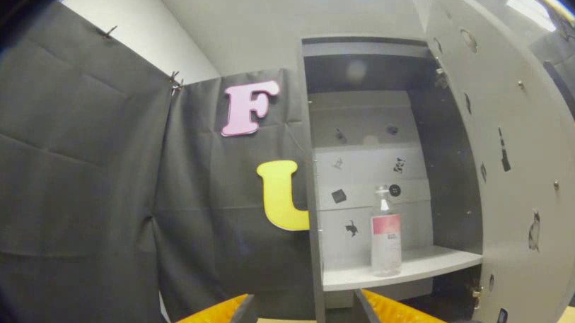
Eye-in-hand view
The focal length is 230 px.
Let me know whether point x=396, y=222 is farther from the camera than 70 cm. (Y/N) N
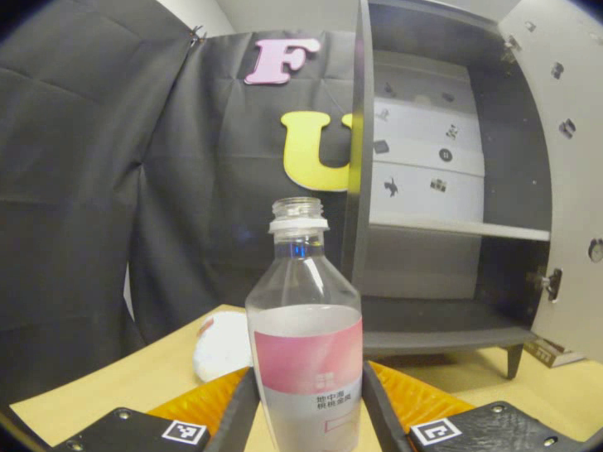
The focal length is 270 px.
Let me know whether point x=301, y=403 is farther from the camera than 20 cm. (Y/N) N
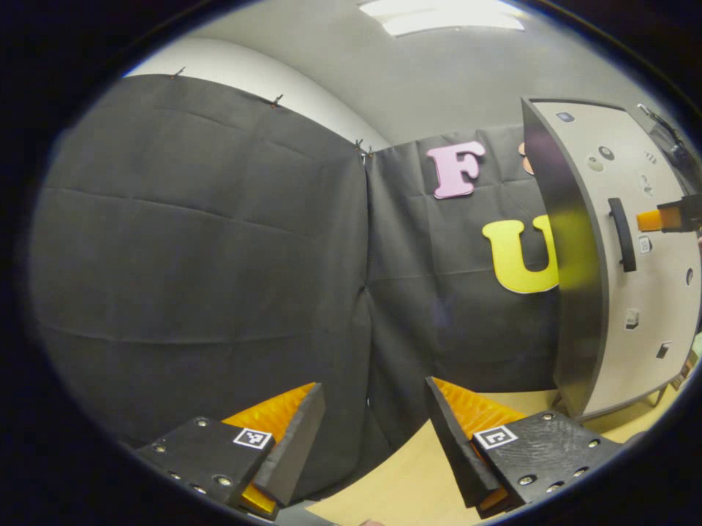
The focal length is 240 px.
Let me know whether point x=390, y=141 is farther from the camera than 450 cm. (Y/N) N
